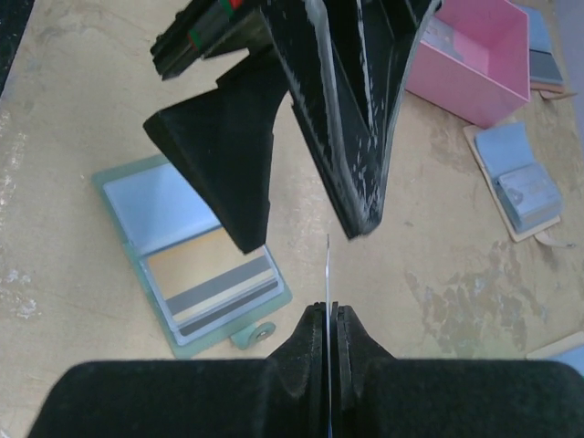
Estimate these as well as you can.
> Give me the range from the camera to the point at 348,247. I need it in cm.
38.5 centimeters.
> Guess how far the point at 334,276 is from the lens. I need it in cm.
37.1 centimeters.
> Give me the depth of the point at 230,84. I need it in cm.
20.8 centimeters.
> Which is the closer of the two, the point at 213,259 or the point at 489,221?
The point at 213,259.
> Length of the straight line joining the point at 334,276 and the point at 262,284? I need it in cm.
7.4 centimeters.
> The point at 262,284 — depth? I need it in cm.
33.4 centimeters.
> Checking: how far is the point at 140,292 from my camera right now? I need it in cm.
31.7 centimeters.
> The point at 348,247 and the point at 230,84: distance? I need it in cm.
22.0 centimeters.
